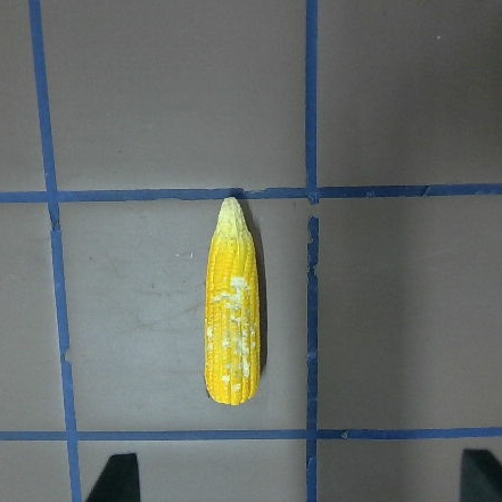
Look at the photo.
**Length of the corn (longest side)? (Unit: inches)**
Estimated 7.3 inches.

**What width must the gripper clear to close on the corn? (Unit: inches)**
I'd say 1.8 inches.

